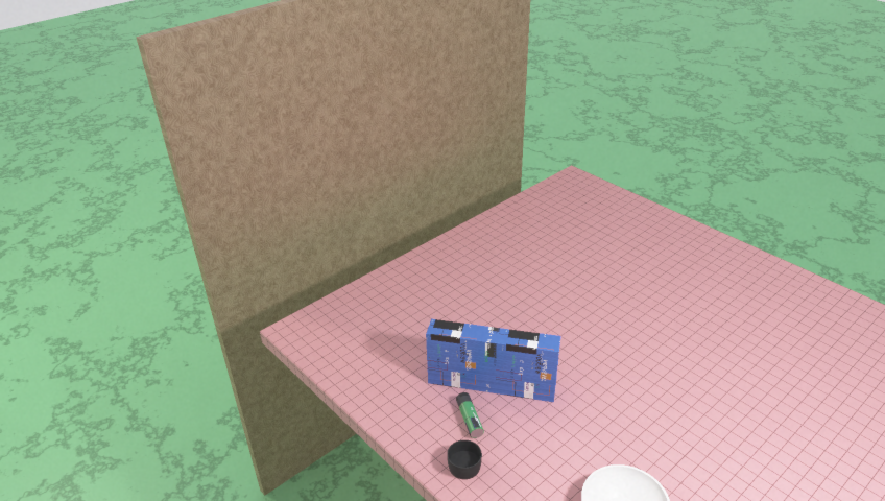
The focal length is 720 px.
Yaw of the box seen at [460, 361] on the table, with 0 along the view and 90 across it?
Approx. 77°
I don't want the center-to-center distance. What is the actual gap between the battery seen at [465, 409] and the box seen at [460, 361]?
Approx. 2.1 cm
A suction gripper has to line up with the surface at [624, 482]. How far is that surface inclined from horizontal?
Approx. 42°
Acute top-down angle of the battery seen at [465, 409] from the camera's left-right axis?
Approx. 75°
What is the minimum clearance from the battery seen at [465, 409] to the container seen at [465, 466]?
Approx. 2.3 cm
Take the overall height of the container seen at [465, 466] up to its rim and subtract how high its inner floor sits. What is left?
Approx. 2.0 cm
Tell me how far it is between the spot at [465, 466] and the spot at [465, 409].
Approx. 8.8 cm
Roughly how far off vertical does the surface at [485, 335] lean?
Approx. 89°
